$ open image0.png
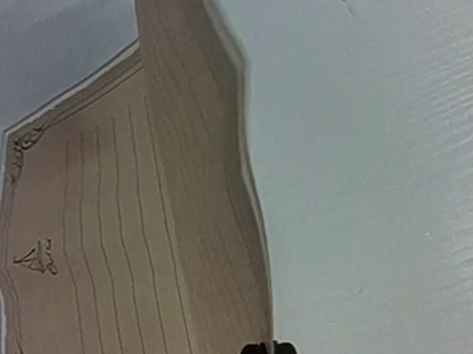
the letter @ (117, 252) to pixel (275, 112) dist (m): 0.099
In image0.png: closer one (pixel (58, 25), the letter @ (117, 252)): letter @ (117, 252)
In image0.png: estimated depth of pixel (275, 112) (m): 0.208
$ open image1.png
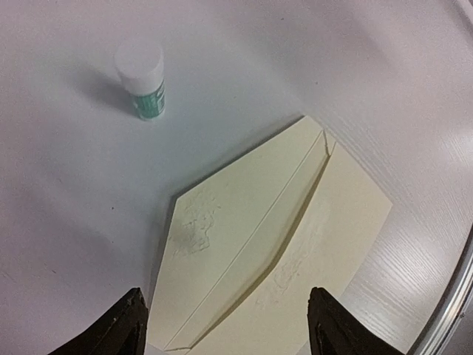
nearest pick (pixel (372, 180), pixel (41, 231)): pixel (41, 231)
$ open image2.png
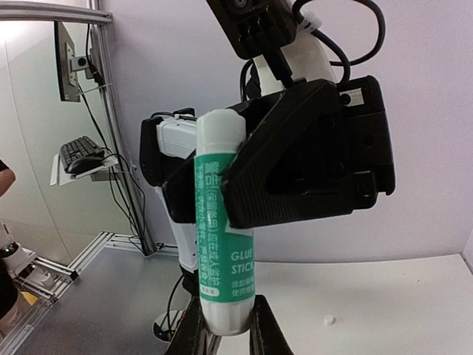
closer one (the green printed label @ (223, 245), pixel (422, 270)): green printed label @ (223, 245)
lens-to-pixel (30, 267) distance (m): 0.722
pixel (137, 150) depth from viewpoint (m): 0.685
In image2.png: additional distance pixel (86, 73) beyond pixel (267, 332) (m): 0.521
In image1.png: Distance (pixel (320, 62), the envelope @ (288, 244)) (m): 0.157
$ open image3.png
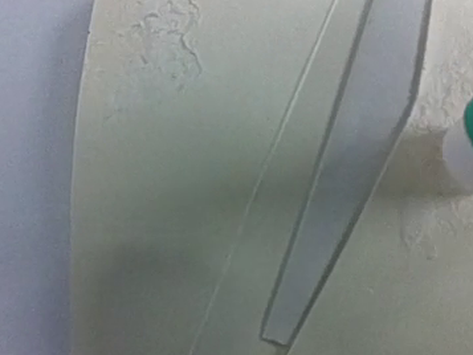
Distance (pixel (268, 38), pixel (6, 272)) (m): 0.090
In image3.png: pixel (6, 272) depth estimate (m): 0.106
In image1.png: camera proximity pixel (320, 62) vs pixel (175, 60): pixel (175, 60)
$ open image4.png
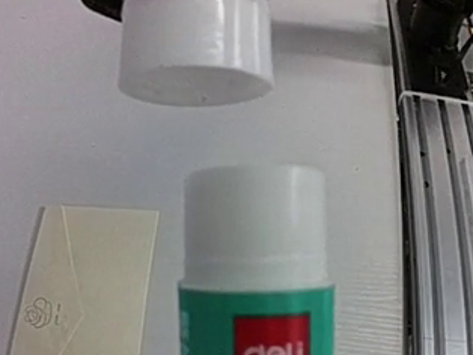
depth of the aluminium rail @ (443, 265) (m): 0.422
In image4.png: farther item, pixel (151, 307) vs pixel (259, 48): pixel (151, 307)
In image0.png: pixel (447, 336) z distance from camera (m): 0.152
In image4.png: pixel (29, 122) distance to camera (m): 0.539
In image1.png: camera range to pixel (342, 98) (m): 0.202
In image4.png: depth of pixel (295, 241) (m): 0.056
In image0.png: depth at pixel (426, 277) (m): 0.162
